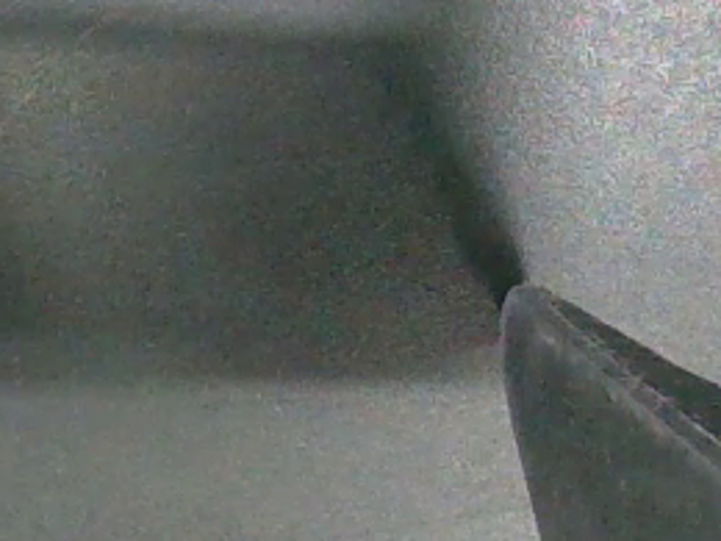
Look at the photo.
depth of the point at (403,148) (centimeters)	14.1
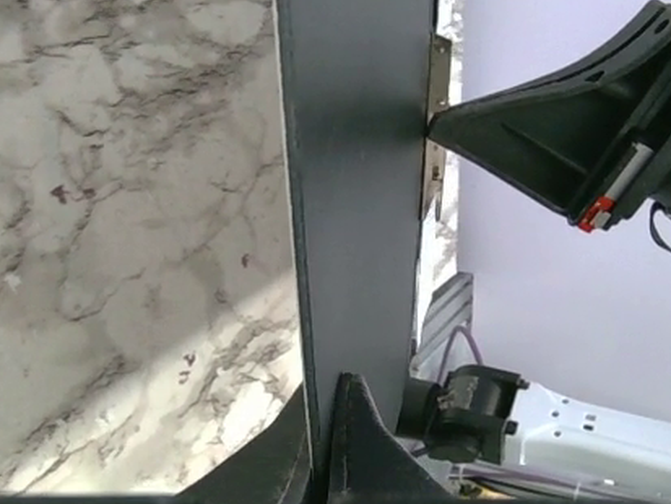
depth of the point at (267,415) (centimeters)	48.2
